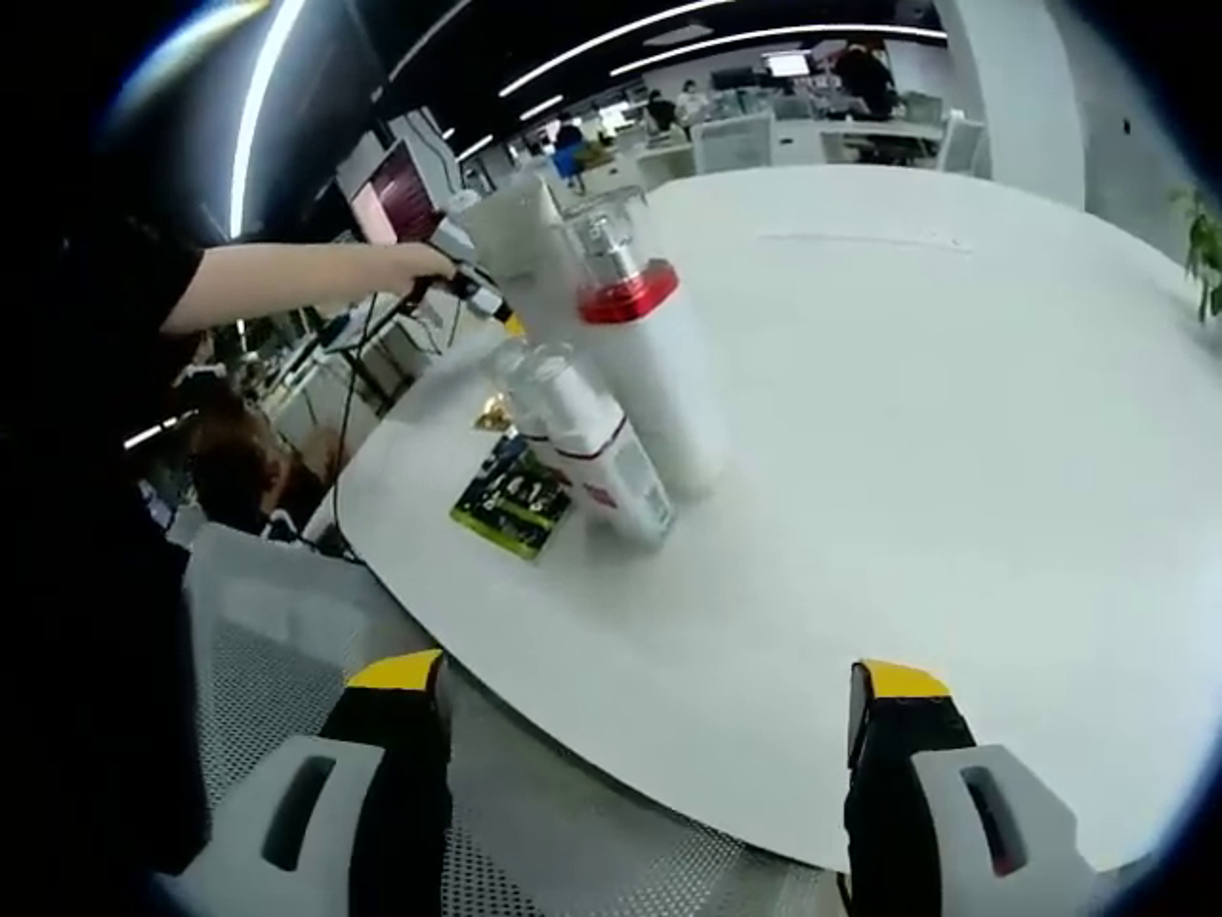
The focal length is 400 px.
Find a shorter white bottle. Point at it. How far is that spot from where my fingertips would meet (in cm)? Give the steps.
Where the fingertips would meet: at (671, 638), depth ≈ 12.8 cm
Shorter white bottle: at (608, 467), depth ≈ 16.9 cm
Forward = object depth − fingertip depth = 16.9 − 12.8 = 4.1 cm
Right of the fingertips ≈ -2.4 cm
Down from the fingertips ≈ -5.8 cm
Straight-line distance = √(forward² + right² + down²) = √(4.1² + (-2.4)² + (-5.8)²) = 7.5 cm
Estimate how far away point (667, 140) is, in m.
2.09
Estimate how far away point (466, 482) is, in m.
0.33
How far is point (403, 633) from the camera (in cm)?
26.2
